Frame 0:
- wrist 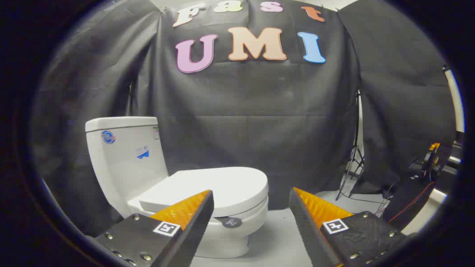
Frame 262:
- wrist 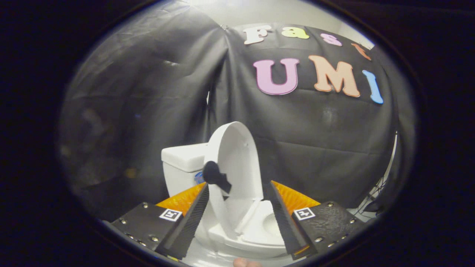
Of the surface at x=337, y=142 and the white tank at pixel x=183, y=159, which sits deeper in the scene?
the surface at x=337, y=142

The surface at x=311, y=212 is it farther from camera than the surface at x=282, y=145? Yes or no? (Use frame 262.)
no

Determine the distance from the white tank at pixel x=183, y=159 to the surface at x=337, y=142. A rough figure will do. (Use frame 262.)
74 cm

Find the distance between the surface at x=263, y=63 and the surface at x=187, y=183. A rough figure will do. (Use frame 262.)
95 cm

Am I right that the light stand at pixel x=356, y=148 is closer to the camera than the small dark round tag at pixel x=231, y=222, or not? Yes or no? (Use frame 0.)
no

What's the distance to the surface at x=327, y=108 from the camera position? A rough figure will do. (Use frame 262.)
56 cm

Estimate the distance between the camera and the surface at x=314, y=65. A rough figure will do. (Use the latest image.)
56 cm

